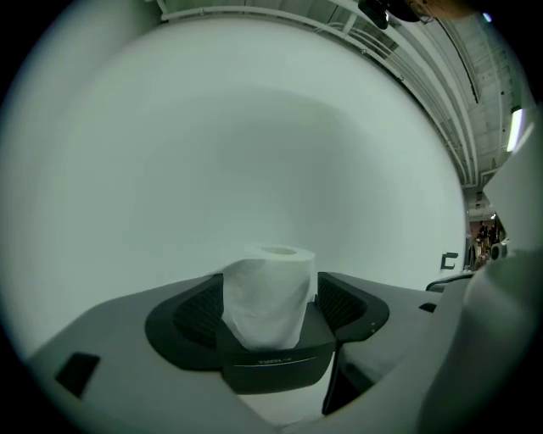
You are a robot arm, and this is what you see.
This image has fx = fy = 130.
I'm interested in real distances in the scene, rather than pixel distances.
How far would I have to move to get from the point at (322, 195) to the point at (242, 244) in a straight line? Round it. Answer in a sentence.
distance from the point at (322, 195) to the point at (242, 244) is roughly 6 inches

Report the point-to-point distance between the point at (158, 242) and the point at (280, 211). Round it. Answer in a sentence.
Measured in 3D, the distance from the point at (158, 242) to the point at (280, 211) is 7 inches.

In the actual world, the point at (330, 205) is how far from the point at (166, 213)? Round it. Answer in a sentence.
In the real scene, the point at (330, 205) and the point at (166, 213) are separated by 10 inches, point to point.

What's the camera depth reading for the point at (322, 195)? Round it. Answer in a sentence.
The distance between the lens and the point at (322, 195) is 8 inches.

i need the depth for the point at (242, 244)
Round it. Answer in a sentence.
The z-distance from the camera to the point at (242, 244) is 6 inches.

